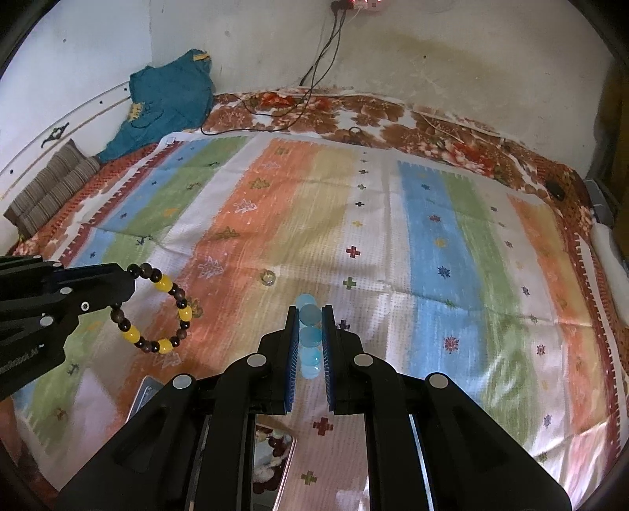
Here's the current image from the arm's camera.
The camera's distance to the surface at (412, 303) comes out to 269 mm.
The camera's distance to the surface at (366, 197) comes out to 411 mm.
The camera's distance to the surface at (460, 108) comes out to 614 mm.
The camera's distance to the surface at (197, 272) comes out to 299 mm.
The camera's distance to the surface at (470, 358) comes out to 227 mm.
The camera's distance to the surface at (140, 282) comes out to 276 mm.
